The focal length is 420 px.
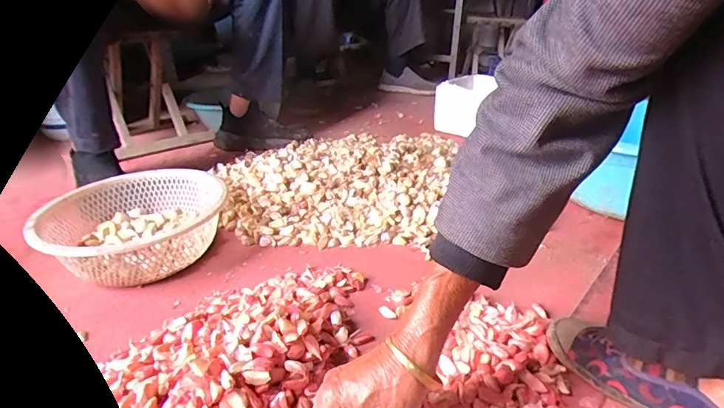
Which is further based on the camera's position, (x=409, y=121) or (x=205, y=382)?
(x=409, y=121)

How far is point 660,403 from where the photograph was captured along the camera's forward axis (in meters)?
0.391

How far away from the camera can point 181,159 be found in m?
1.222

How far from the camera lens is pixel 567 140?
0.296 meters

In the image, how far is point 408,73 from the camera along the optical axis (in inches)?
71.63

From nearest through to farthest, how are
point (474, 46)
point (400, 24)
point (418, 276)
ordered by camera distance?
point (418, 276), point (400, 24), point (474, 46)

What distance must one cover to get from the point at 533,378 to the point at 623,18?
1.120 ft

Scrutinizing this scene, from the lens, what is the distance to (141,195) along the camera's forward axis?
0.812 meters

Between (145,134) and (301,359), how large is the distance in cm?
115.8

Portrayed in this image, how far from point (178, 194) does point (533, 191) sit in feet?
2.307

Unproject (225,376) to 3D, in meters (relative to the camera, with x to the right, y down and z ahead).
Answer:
(-0.122, 0.155, 0.379)

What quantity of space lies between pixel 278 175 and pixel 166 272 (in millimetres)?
306

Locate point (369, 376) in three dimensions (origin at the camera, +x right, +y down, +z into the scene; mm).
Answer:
(6, 131, 319)

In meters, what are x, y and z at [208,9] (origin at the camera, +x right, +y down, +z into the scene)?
(-0.410, -0.518, 1.129)

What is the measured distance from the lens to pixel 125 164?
114.4 centimetres

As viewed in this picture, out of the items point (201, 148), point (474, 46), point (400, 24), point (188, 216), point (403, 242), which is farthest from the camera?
point (474, 46)

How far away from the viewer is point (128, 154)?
45.88 inches

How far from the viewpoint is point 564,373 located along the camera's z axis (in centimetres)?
45.2

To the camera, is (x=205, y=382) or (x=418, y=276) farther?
(x=418, y=276)

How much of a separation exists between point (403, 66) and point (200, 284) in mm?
1423

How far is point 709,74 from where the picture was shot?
9.70 inches

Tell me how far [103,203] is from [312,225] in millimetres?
385
